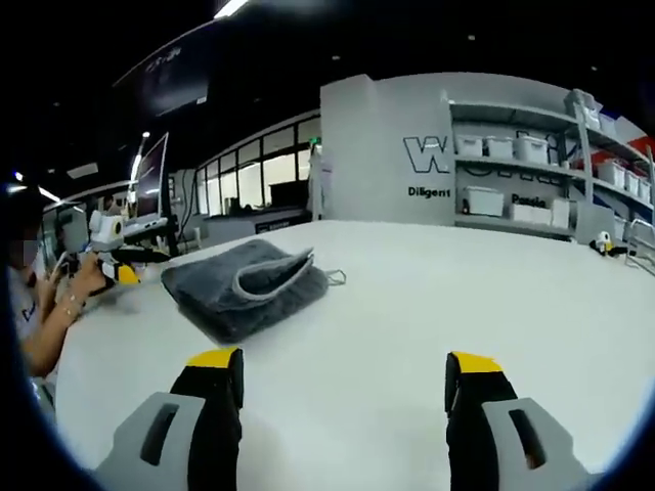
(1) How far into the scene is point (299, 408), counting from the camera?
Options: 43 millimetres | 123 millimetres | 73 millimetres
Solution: 123 millimetres
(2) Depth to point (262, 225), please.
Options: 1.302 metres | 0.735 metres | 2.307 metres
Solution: 2.307 metres
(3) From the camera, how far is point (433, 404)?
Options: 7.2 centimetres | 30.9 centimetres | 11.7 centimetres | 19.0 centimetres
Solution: 11.7 centimetres
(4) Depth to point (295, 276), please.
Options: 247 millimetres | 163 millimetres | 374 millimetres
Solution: 247 millimetres
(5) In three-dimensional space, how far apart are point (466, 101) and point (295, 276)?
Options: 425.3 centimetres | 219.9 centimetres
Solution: 219.9 centimetres
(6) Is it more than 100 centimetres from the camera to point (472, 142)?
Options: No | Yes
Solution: Yes
